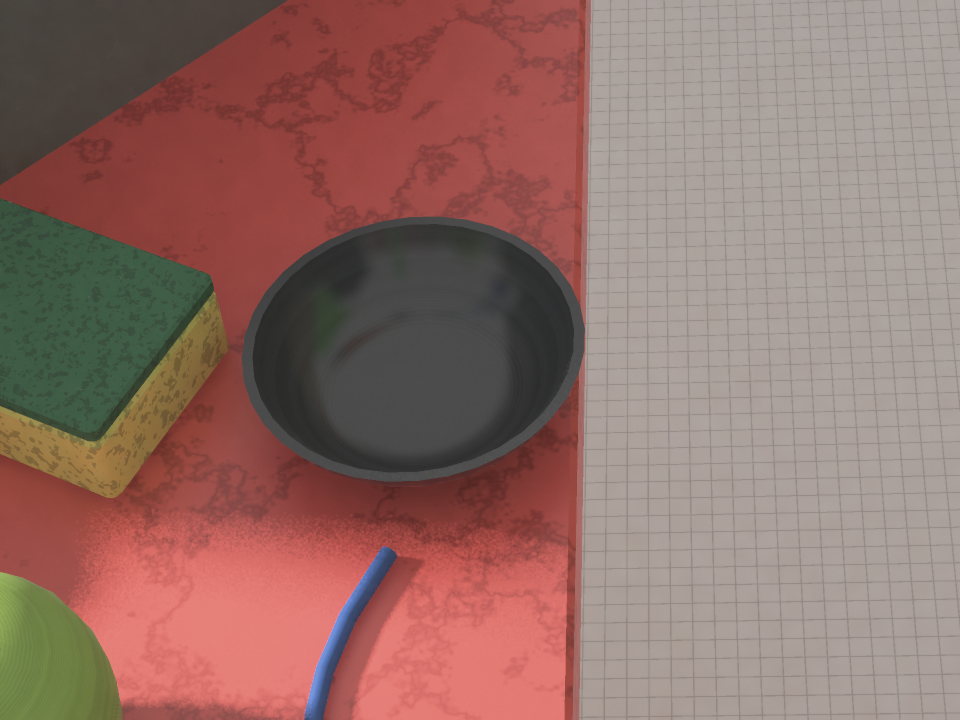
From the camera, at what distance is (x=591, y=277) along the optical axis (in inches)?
68.22

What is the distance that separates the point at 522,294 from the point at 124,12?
6.43 inches

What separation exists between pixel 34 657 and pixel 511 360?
181mm

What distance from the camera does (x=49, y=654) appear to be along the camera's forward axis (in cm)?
59.5

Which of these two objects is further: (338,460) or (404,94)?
(404,94)

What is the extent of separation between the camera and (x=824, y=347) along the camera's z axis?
65.97 inches

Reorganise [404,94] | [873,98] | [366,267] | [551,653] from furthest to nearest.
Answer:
[873,98], [404,94], [366,267], [551,653]

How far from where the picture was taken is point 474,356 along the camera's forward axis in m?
0.718

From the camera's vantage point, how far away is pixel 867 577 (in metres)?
1.556

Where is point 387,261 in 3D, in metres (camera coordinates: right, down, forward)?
(-0.027, -0.028, 0.727)

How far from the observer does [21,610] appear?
0.600m

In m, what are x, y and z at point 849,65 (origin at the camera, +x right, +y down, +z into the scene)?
(0.270, -0.215, 1.842)

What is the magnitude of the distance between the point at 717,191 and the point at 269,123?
101.1 centimetres

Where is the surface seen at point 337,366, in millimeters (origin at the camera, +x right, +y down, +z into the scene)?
(-41, 2, 719)

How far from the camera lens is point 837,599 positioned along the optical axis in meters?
1.548

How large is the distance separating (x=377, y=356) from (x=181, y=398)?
5.7 centimetres

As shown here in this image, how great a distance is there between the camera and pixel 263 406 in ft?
2.247

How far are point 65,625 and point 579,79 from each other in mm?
274

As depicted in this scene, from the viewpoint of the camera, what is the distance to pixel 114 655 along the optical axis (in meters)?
0.668

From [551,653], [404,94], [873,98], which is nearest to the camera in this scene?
[551,653]

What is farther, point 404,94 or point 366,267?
point 404,94

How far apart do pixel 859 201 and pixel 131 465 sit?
1125 millimetres
